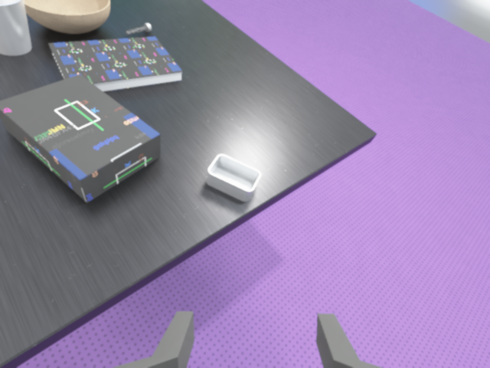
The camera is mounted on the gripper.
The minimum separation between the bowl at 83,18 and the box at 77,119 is 18.7 cm.
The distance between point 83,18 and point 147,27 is 15.2 cm.
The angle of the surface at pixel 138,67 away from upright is 90 degrees.
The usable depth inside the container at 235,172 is 2.5 cm.
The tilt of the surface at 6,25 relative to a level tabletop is 82 degrees.
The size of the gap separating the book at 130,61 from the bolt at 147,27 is 4.0 cm.
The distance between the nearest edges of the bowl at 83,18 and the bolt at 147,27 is 4.2 cm.
